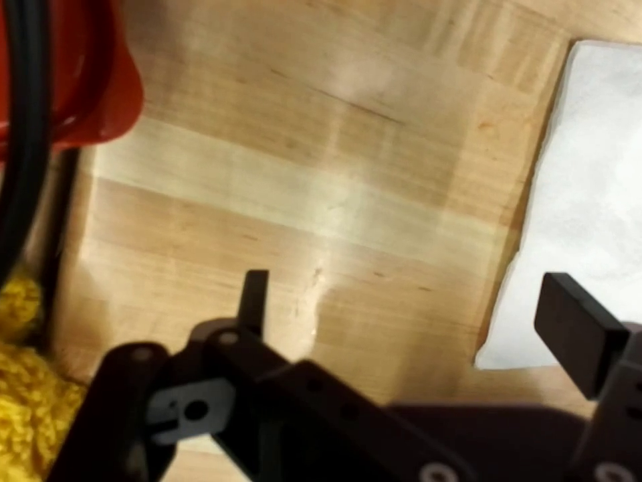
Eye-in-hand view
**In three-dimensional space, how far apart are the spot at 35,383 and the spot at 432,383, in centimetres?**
18.0 centimetres

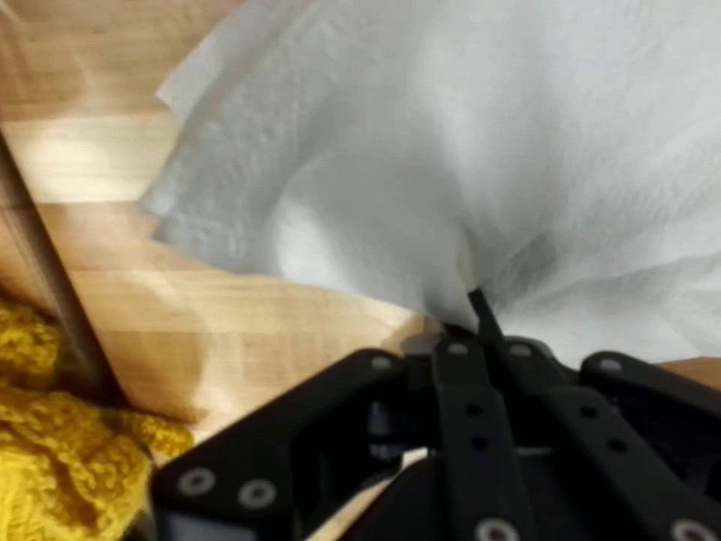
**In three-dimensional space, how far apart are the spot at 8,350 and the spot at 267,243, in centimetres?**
10.7 centimetres

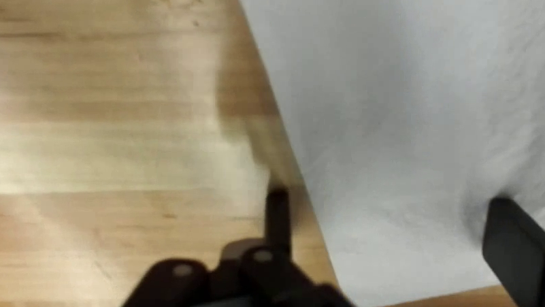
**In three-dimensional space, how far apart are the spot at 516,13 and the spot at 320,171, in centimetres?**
7.0 centimetres

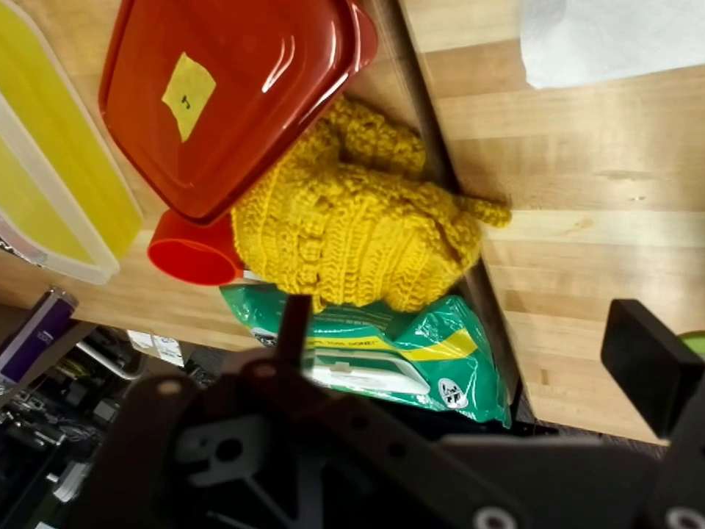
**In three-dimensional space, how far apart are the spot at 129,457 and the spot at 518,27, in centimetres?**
22.0 centimetres

